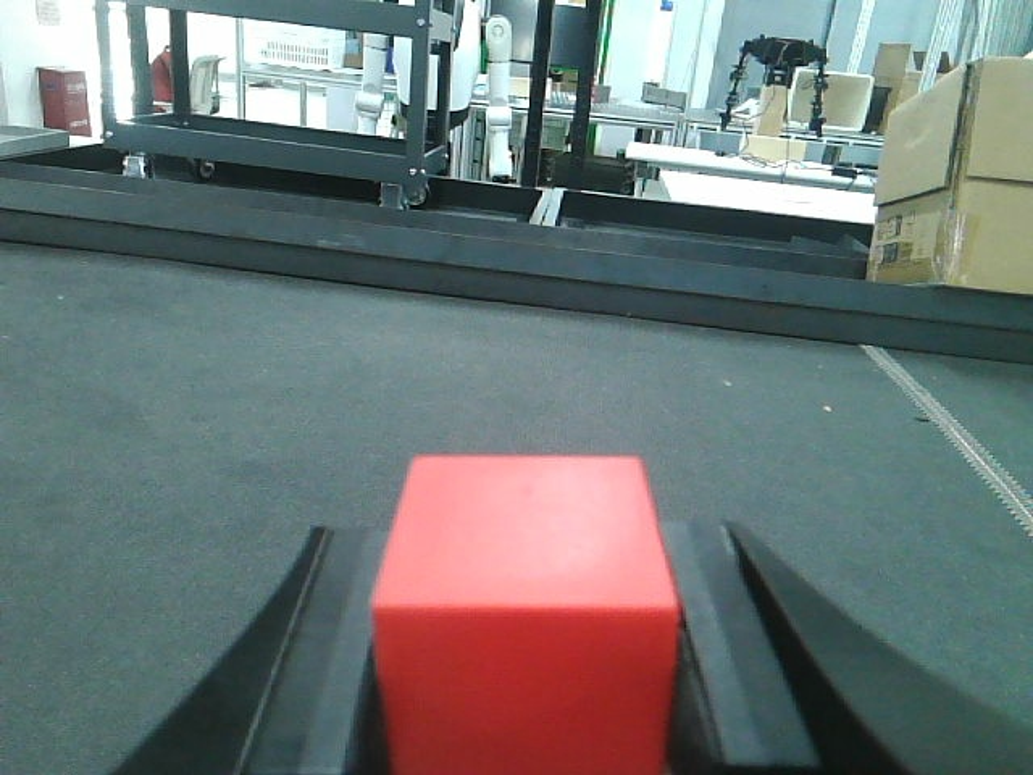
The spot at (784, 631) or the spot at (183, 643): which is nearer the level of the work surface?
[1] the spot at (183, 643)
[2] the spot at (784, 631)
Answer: 1
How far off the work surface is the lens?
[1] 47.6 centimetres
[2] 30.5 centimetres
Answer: 2
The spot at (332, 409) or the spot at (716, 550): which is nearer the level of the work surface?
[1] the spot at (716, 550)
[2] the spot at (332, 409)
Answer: 2
